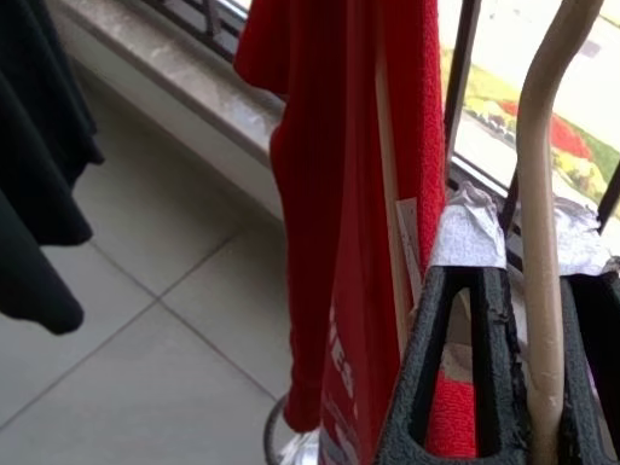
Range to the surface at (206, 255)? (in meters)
roughly 1.350 meters

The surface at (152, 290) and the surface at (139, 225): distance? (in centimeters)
roughly 12.5 centimeters

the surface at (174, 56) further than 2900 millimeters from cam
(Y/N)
N

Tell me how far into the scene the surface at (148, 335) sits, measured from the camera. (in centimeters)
roughly 129.7 centimeters

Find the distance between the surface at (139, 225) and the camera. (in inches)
roughly 54.7 inches

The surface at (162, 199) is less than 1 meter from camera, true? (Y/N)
N

